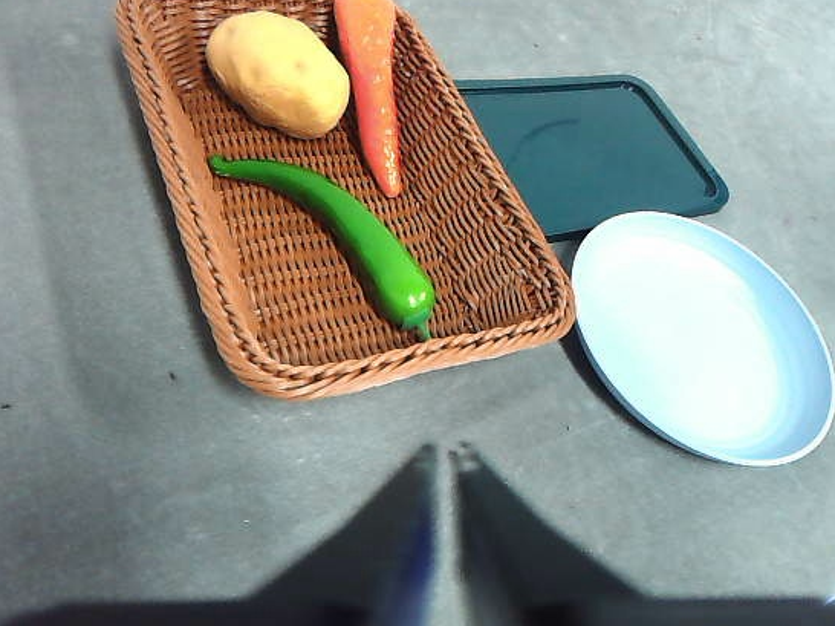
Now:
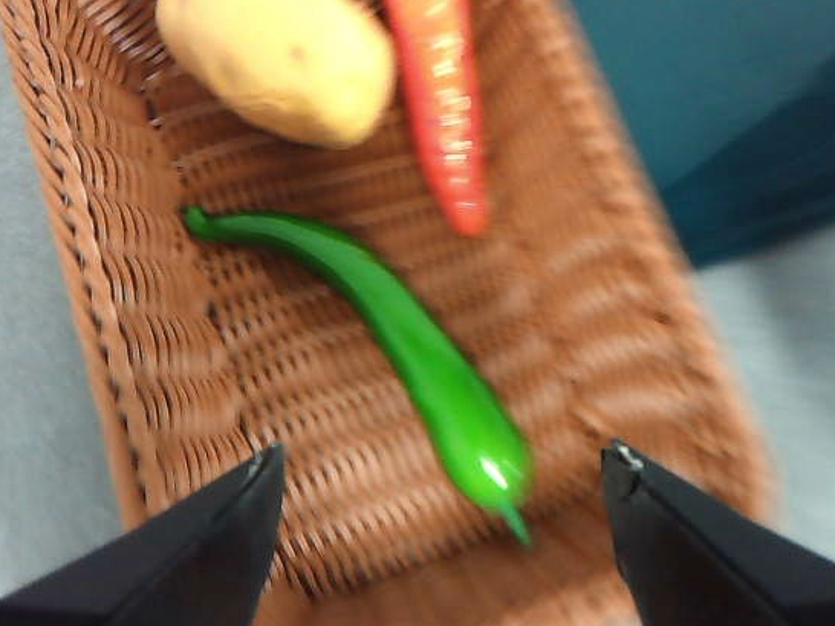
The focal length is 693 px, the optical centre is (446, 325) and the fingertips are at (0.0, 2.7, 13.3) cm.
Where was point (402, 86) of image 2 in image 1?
[353, 109]
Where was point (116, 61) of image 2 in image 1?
[169, 76]
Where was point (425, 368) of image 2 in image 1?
[370, 241]
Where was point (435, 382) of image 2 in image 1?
[376, 249]
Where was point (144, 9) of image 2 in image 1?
[189, 52]
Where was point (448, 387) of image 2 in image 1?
[384, 251]
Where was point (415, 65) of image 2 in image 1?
[363, 91]
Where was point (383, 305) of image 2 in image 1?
[344, 207]
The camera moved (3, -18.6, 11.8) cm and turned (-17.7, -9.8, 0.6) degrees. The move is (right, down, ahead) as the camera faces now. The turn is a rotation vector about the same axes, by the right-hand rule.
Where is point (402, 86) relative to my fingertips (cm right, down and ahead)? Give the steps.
In image 1: (353, 109)
Lens distortion: small
With the camera's turn undone = (353, 109) rotated by (17.7, 9.8, -0.6) degrees = (464, -157)
Parallax in y = -157 - 86 = -243 px
Pixels from centre = -157 - 325 = -482 px
Depth = (focal length * move down - pixels from centre * move ahead) / parallax = (693 * (-18.6) - (-482) * 11.8) / (-243) = (-12889.8 - (-5687.6)) / (-243) = -7202.2 / (-243) = 29.6 cm
Right of the camera = (x - centre x) * depth / focal length = (402 - 446) * 29.6 / 693 = -1.9 cm
Down from the camera = (y - centre y) * depth / focal length = (86 - 325) * 29.6 / 693 = -10.2 cm
Offset = (right, down, depth) - fingertips = (-1.9, -10.2, 29.6) - (0.0, 2.7, 13.3) = (-1.9, -12.9, 16.3) cm
Between the fingers? no
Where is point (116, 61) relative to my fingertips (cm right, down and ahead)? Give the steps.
In image 1: (169, 76)
Lens distortion: small
With the camera's turn undone = (169, 76) rotated by (17.7, 9.8, -0.6) degrees = (260, -179)
Parallax in y = -179 - 61 = -240 px
Pixels from centre = -179 - 325 = -504 px
Depth = (focal length * move down - pixels from centre * move ahead) / parallax = (693 * (-18.6) - (-504) * 11.8) / (-240) = (-12889.8 - (-5947.2)) / (-240) = -6942.6 / (-240) = 28.9 cm
Right of the camera = (x - centre x) * depth / focal length = (116 - 446) * 28.9 / 693 = -13.8 cm
Down from the camera = (y - centre y) * depth / focal length = (61 - 325) * 28.9 / 693 = -11.0 cm
Offset = (right, down, depth) - fingertips = (-13.8, -11.0, 28.9) - (0.0, 2.7, 13.3) = (-13.8, -13.7, 15.6) cm
Between the fingers? no
